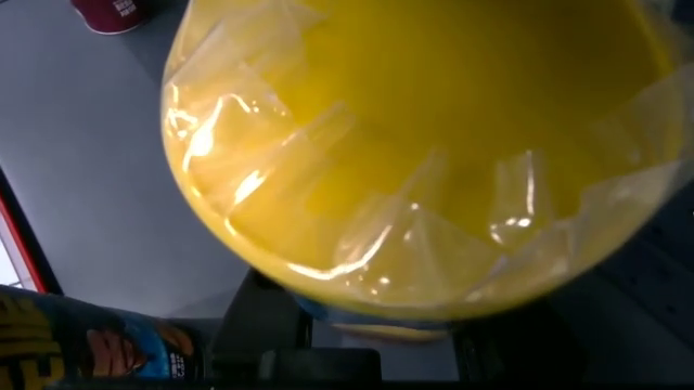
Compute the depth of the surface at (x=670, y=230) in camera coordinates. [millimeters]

194mm

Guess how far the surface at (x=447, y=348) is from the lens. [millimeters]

227mm

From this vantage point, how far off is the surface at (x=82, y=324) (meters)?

0.142m

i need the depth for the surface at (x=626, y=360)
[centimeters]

22.6cm

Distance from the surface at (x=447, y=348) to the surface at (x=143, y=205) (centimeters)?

23.9cm

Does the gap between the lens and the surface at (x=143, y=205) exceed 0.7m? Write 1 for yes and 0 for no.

0

